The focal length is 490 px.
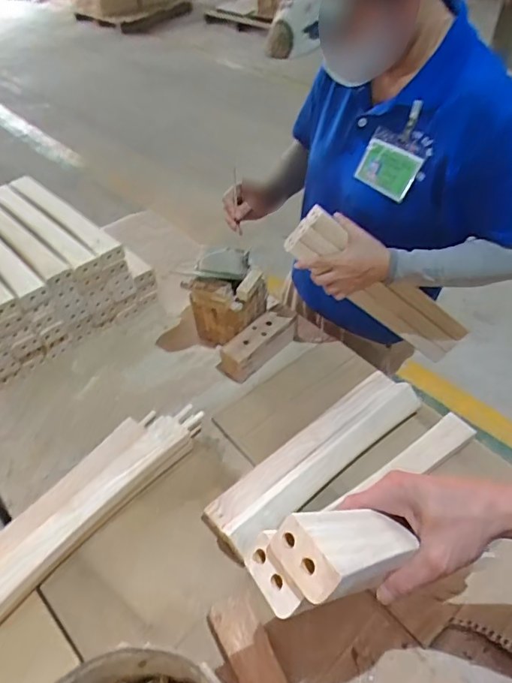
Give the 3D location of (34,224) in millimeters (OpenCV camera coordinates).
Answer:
(-408, -215, 895)

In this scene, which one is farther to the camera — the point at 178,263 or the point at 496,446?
the point at 496,446

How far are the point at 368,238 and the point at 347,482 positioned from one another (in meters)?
0.364

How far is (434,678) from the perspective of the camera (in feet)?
1.796

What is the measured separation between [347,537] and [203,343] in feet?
2.075

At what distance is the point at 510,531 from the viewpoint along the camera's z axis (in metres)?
0.386

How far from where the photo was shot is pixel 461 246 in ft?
2.431

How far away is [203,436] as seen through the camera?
776mm

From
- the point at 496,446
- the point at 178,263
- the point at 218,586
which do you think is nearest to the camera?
the point at 218,586

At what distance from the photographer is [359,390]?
0.782 m

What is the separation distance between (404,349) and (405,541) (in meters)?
0.724

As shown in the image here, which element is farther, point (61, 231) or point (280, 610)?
point (61, 231)

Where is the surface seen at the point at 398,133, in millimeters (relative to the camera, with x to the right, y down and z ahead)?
(209, -305, 716)

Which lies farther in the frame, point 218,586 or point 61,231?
point 61,231

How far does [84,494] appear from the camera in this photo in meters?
0.660

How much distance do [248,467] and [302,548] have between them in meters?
0.442

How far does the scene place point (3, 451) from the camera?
2.494 feet

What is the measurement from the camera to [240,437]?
77.0 centimetres

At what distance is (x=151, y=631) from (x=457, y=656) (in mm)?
366

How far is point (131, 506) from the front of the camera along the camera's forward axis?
696mm

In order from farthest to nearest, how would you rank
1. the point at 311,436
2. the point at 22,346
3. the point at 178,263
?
the point at 178,263, the point at 22,346, the point at 311,436

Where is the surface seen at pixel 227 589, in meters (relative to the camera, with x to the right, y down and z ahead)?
(-0.037, 0.321, 0.631)

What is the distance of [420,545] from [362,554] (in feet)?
0.281
